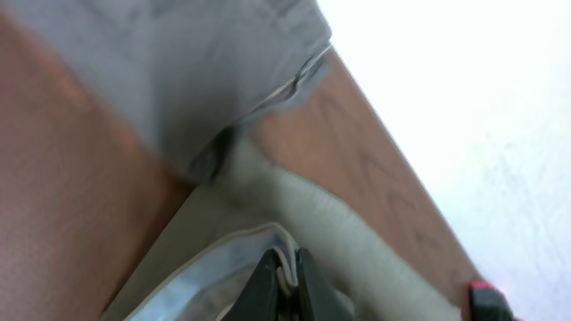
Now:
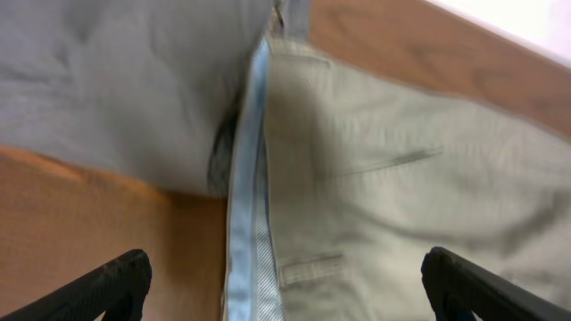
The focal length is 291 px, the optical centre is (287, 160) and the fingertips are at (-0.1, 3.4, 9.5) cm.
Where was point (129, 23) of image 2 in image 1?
[196, 26]
